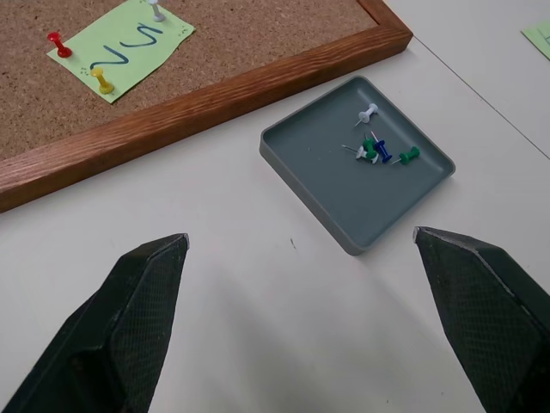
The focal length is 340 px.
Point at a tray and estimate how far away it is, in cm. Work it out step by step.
Location: (318, 186)
Edges: (307, 103), (405, 213)
Apparent span = √((405 - 307)² + (213 - 103)²) = 147 px
Physical span ≈ 8.9 cm
Distance from the camera = focal length × physical span / apparent span = 340 × 8.9 / 147 = 20.6 cm
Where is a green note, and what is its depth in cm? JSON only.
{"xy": [119, 48], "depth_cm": 20.6}
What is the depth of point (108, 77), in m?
0.20
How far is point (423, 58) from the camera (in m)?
0.26
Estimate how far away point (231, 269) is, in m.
0.18
